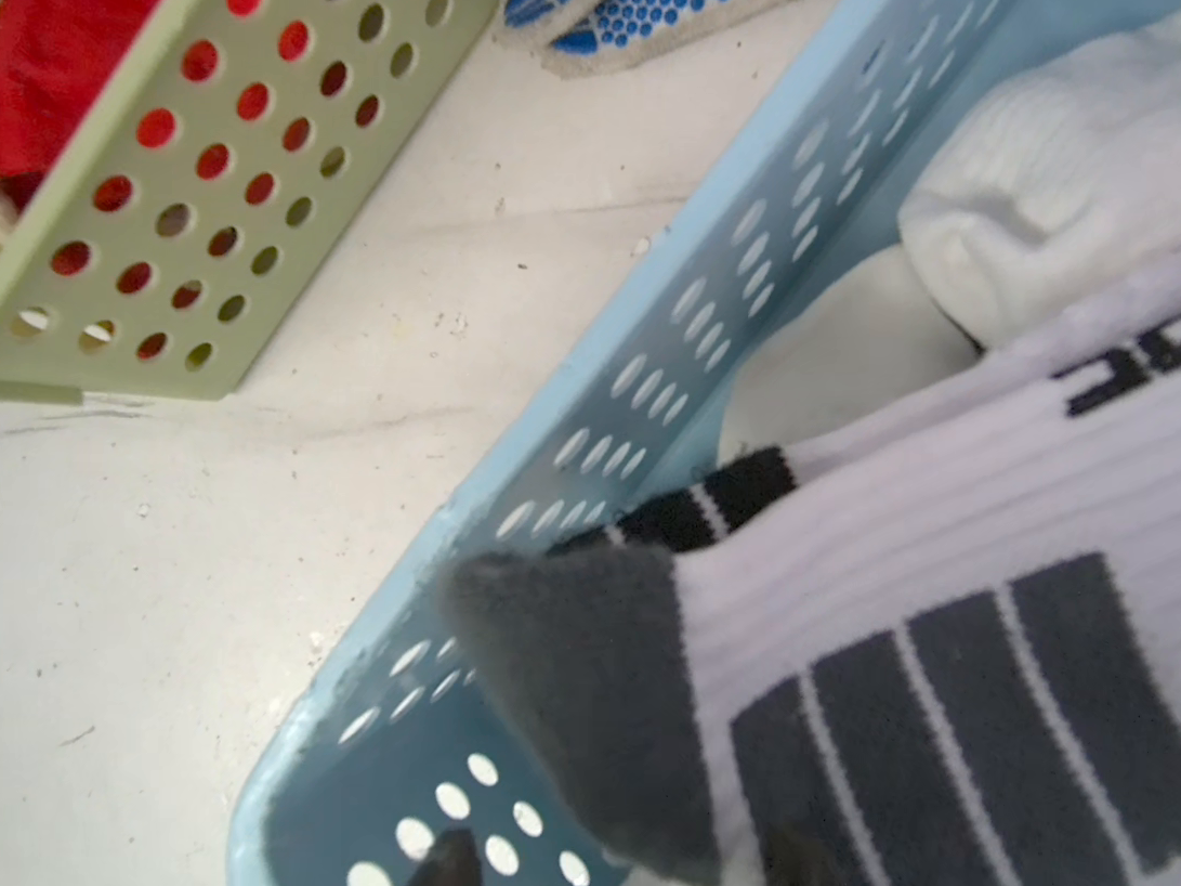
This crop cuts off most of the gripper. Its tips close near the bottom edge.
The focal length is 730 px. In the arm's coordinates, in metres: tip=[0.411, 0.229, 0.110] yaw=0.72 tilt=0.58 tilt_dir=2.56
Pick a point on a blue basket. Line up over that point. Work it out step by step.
Blue basket: pixel (601, 403)
Spot straight below the gripper: (618, 867)
Error right in the image: about -0.007 m
Error up in the image: about 0.060 m
Image right, in the arm's axes = (cos(yaw), sin(yaw)) = (cos(0.72), sin(0.72)) = (0.752, 0.659)
Image up, in the arm's axes = (-sin(yaw), cos(yaw)) = (-0.659, 0.752)
Move = error right * image right + error up * image up = -0.007 * (0.752, 0.659) + 0.060 * (-0.659, 0.752) = (-0.045, 0.041) m
Goal = tip + move = (0.411, 0.229) + (-0.045, 0.041) = (0.366, 0.270) m
Length of the move = sqrt((-0.045)^2 + 0.041^2) = 0.061 m
Lined up before moving (within 0.02 m)? 0.061 >= 0.02, so no
